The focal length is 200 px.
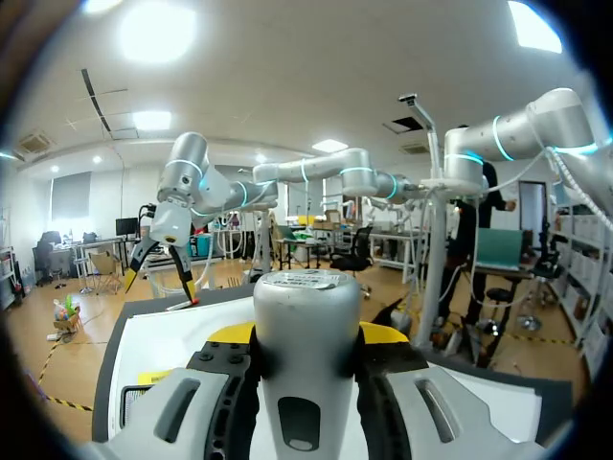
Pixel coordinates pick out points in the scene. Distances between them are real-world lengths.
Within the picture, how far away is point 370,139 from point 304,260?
2921 mm

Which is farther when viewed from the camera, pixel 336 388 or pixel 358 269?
pixel 358 269

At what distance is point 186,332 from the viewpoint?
427mm

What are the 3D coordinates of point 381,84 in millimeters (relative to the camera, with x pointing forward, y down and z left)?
(1821, -1835, -843)

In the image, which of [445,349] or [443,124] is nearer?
[445,349]

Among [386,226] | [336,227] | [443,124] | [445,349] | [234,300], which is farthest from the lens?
[336,227]

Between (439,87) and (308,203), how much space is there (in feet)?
13.284

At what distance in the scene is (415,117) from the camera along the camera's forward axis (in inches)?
96.80

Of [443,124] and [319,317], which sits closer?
[319,317]

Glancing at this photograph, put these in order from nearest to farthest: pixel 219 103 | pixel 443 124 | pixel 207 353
pixel 207 353 < pixel 219 103 < pixel 443 124

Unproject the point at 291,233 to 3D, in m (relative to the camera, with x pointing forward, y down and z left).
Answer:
(2.701, -0.053, 0.265)

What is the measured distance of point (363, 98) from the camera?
2.188 m

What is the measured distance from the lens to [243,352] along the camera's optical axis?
0.072m

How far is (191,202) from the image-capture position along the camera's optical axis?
37.8 centimetres

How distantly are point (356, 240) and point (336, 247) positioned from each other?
6.604 ft

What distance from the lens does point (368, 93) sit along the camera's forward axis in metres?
2.062

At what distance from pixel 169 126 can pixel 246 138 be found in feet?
5.257

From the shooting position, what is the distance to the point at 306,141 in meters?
3.906

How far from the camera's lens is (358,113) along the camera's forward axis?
8.670 feet

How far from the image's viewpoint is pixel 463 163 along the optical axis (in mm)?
401

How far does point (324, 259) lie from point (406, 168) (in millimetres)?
3131

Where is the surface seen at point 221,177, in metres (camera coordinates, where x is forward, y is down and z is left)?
(0.498, -0.162, 0.245)

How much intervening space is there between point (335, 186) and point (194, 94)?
158.60 inches
